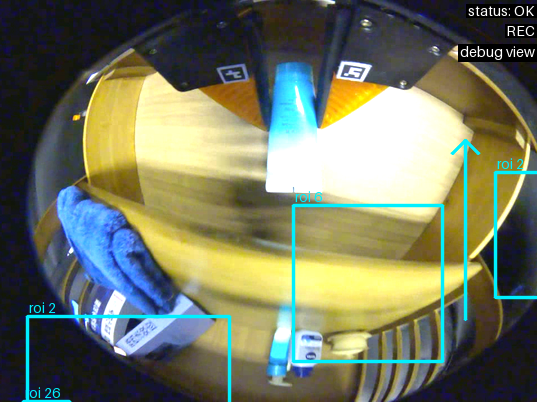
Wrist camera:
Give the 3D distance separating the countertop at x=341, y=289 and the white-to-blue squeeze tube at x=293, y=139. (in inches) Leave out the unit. 5.8
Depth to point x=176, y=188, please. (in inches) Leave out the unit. 9.8
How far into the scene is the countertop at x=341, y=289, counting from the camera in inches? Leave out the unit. 5.3
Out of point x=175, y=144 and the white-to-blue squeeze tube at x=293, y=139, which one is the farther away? point x=175, y=144
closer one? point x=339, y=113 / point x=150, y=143 point x=339, y=113
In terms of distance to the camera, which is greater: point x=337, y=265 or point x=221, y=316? point x=221, y=316
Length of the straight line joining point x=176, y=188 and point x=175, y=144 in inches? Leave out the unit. 3.0
